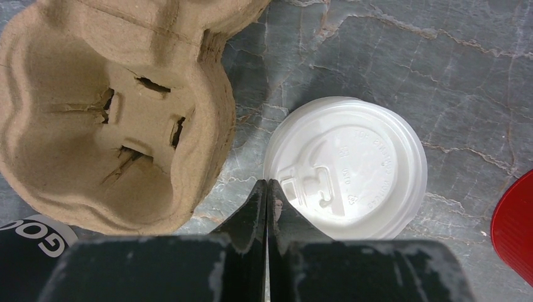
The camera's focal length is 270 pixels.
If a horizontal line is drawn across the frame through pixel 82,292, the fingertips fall above it.
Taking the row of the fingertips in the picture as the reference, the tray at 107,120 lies above it.
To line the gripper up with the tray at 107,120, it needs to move 100 millimetres to the left.
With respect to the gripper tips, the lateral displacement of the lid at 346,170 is 45 millimetres to the right.
